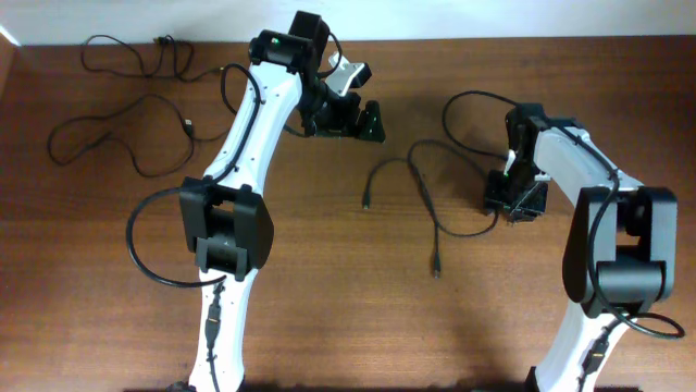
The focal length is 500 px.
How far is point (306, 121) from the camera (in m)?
0.822
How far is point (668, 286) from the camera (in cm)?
51.0
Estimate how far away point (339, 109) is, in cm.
77.8
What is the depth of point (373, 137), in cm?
79.8
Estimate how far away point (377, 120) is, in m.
0.805
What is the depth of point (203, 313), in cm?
64.0
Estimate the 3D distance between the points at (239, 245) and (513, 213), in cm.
49.9
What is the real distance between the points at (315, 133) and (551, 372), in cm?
51.0
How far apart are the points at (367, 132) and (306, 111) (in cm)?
9.9
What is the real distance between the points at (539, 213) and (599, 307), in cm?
32.9
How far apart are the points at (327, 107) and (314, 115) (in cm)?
2.4
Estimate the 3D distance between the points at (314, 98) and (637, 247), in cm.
46.3
